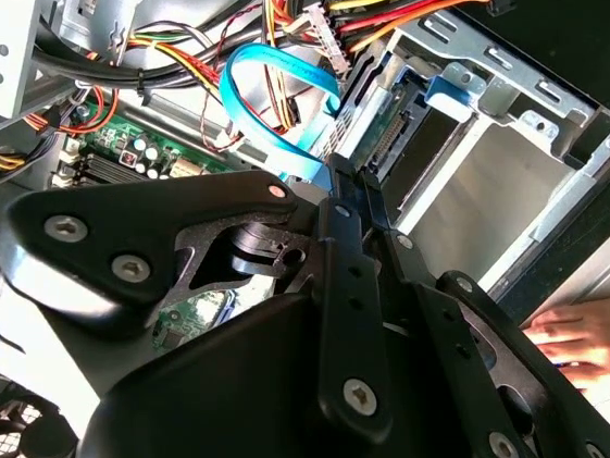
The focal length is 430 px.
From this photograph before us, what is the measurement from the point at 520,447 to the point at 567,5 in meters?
0.123

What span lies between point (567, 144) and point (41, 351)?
16.9 cm

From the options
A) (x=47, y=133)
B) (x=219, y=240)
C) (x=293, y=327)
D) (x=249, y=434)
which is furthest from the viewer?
(x=47, y=133)

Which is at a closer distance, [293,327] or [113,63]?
[293,327]

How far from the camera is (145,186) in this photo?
92 millimetres

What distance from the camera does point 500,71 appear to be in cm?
13.7

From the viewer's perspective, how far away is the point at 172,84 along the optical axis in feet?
0.837

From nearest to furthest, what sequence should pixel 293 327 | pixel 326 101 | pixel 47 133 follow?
pixel 293 327 → pixel 326 101 → pixel 47 133

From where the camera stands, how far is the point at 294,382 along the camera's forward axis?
0.073 metres

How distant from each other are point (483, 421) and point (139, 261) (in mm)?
63

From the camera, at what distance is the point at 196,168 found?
1.041ft

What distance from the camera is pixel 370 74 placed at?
0.188m

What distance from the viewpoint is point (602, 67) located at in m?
0.131

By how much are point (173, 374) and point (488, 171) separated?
233mm

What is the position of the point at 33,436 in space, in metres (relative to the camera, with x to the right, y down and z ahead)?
(-0.198, 0.151, 0.322)

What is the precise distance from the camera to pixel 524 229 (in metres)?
0.179

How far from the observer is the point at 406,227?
0.607 feet

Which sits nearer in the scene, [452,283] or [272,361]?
[272,361]

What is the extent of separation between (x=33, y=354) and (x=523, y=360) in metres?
0.100

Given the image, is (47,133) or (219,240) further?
(47,133)

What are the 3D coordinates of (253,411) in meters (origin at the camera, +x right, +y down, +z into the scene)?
(-0.008, 0.027, 0.065)

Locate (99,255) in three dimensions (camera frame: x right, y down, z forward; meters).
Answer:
(-0.034, 0.004, 0.072)

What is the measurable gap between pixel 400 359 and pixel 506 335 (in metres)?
0.035
